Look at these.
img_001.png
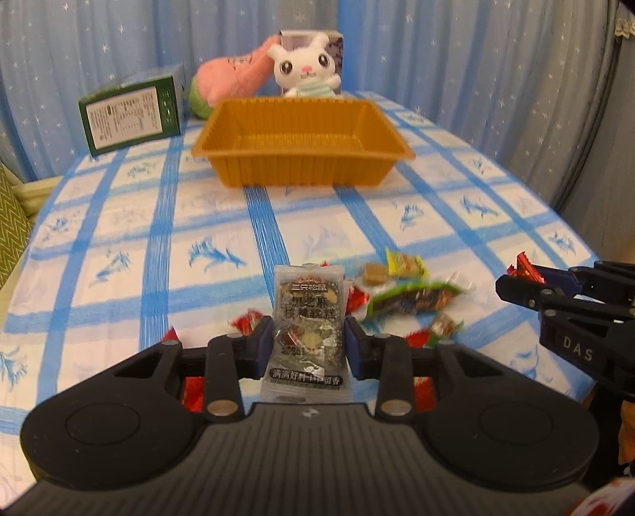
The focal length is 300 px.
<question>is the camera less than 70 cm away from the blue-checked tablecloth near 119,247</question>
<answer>yes</answer>
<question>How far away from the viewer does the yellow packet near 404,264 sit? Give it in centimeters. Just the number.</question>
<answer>27.0</answer>
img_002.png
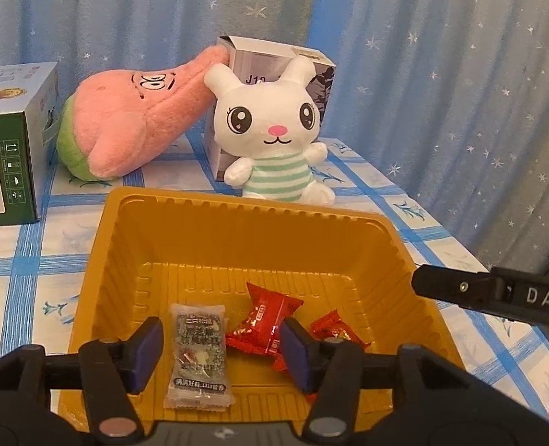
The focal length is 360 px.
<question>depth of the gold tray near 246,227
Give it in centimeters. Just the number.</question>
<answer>32.3</answer>
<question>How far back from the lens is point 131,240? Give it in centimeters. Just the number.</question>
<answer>28.7</answer>
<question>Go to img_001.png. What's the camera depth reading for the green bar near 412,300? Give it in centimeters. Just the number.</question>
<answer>23.1</answer>
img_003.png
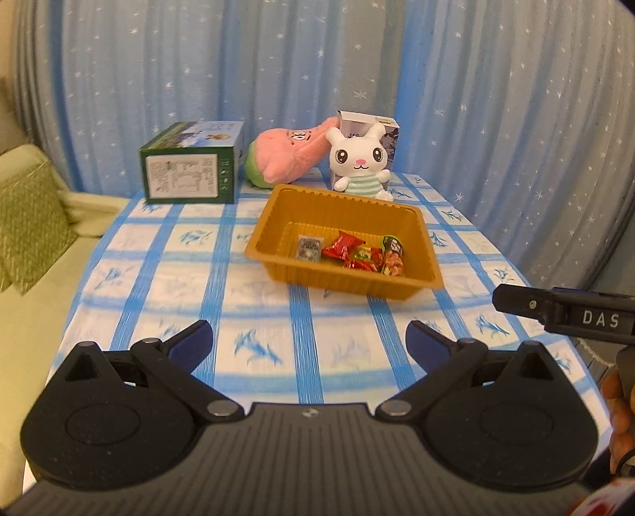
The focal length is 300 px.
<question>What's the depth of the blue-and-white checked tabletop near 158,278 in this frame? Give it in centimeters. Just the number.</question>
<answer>41.1</answer>
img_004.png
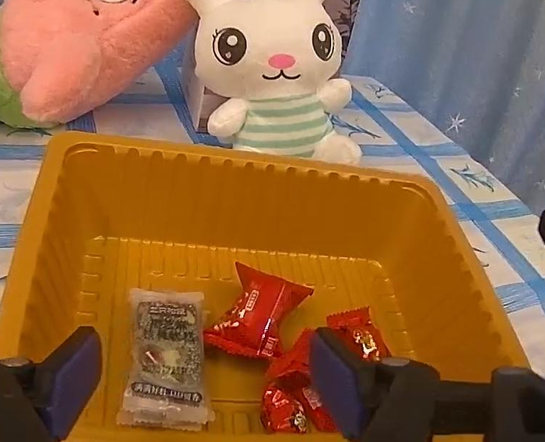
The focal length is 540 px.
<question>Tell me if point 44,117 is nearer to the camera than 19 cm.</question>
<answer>no</answer>
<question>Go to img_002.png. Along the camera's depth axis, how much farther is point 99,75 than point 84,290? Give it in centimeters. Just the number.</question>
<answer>18.4</answer>
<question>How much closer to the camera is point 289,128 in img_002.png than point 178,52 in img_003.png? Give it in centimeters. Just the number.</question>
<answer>32.5</answer>
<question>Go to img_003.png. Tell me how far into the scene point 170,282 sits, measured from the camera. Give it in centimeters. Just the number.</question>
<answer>40.8</answer>
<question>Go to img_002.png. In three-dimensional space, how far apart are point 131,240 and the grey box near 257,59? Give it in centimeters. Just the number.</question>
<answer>25.9</answer>
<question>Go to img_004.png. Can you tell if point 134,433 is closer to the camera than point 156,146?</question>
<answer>yes</answer>
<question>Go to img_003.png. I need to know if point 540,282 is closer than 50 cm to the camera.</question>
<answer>no</answer>
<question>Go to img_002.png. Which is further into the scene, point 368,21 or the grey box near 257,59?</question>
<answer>point 368,21</answer>
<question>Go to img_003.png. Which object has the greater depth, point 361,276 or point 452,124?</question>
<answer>point 452,124</answer>
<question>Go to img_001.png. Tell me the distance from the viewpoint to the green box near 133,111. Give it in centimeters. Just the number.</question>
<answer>44.4</answer>
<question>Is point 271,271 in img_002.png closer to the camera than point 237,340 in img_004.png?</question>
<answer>no</answer>
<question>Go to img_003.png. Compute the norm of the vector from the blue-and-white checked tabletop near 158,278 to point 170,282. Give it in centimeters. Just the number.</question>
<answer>2.2</answer>
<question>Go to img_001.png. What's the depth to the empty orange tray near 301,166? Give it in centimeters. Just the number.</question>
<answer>35.2</answer>
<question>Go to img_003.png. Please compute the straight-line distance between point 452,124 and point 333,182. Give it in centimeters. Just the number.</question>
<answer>44.3</answer>
